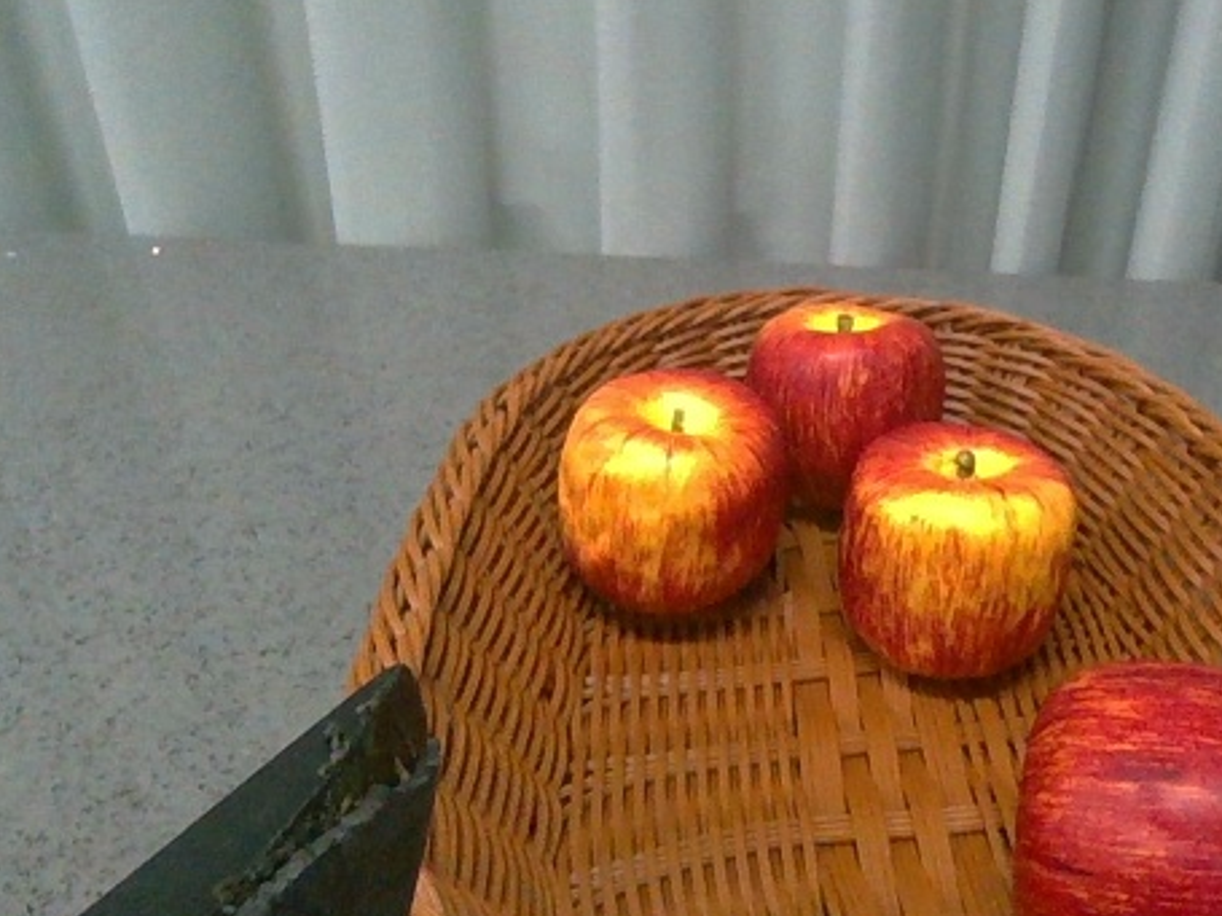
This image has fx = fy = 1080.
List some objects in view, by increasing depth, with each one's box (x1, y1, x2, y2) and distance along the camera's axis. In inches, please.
- red apple: [838, 422, 1077, 677], 11.0 in
- red apple: [559, 371, 790, 615], 11.5 in
- red apple: [747, 301, 945, 510], 13.3 in

